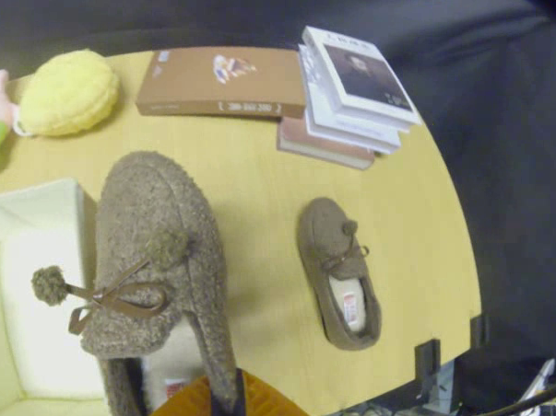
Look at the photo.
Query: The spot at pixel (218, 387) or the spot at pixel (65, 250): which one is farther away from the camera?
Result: Looks like the spot at pixel (65, 250).
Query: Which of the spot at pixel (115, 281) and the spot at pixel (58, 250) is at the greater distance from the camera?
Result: The spot at pixel (58, 250) is the more distant one.
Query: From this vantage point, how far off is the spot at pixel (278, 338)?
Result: It's about 0.372 m away.
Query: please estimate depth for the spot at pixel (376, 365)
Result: It's about 0.403 m away.
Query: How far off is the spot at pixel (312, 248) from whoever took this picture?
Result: Somewhere near 0.383 m.
